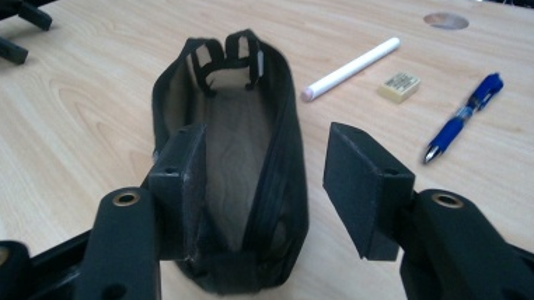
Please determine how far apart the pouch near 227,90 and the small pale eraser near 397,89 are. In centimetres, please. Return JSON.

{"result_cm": 15.9}

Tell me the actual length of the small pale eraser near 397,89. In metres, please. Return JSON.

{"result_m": 0.035}

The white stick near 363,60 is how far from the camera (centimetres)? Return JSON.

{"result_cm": 31.6}

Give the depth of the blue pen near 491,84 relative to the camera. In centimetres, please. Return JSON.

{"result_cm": 27.3}

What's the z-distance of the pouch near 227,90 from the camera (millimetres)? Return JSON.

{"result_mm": 312}

